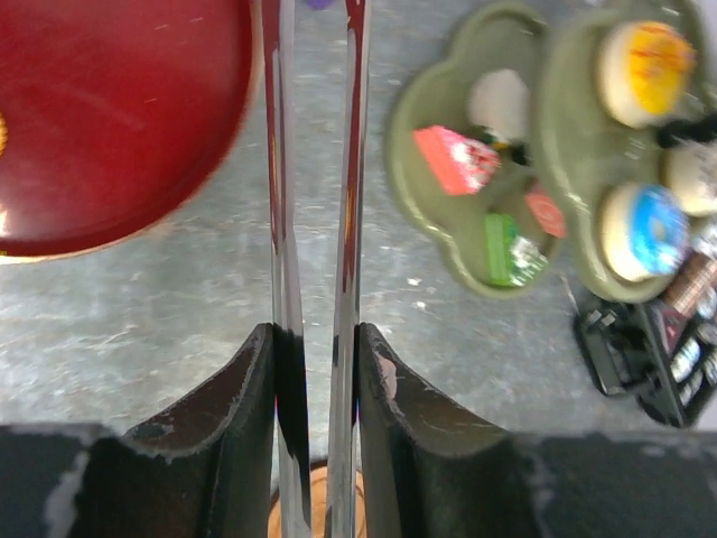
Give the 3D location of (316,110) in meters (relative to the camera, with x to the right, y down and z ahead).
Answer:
(-0.034, -0.127, 0.388)

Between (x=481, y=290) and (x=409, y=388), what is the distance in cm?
40.5

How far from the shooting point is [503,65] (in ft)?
1.563

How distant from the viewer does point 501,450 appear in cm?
3.7

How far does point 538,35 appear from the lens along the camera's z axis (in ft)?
1.637

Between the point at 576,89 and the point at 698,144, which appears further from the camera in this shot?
the point at 698,144

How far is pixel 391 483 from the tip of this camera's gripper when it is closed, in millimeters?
84

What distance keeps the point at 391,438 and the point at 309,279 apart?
337 mm

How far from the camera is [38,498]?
0.098ft

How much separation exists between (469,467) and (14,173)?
33.6cm

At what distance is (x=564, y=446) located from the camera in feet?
0.114

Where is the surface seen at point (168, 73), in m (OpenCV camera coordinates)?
(-0.131, -0.135, 0.324)

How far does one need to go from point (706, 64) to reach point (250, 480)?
43.4 cm

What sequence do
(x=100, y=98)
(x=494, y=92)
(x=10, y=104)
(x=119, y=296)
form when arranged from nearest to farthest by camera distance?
(x=10, y=104), (x=100, y=98), (x=119, y=296), (x=494, y=92)

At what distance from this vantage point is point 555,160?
322mm

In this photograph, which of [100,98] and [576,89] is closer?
[100,98]

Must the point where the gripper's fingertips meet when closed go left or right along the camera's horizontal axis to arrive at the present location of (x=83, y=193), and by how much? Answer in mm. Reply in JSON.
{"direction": "left", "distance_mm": 167}

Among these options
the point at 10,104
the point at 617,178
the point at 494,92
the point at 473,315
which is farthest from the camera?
the point at 473,315

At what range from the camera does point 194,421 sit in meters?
0.073

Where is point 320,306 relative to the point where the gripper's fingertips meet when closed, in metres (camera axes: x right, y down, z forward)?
(-0.020, 0.012, 0.260)

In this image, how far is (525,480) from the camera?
33 mm

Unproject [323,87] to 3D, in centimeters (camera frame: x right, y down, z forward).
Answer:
(-2.9, -14.6, 38.9)

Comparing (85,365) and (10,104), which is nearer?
(10,104)

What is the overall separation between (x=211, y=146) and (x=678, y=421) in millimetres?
650

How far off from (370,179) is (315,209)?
0.058 meters

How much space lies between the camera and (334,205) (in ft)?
1.332

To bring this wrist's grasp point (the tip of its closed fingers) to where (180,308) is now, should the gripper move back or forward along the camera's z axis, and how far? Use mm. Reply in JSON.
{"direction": "forward", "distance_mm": 199}
